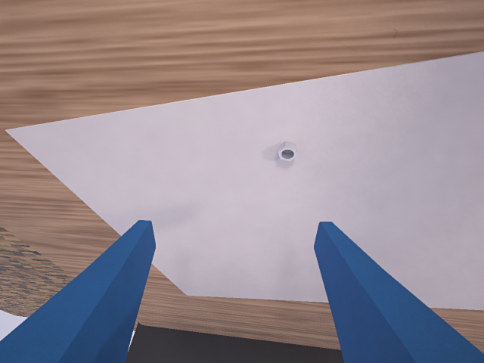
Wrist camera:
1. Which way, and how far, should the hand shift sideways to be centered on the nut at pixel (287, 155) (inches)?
1.2 inches to the right.
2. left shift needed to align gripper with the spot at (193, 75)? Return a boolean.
True
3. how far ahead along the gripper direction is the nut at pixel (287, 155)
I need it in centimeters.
3.6 centimeters.
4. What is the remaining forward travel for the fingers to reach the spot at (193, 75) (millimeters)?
33 millimeters.
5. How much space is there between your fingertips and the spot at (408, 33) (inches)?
4.3 inches.
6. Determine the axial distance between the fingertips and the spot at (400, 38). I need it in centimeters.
1.4 centimeters.
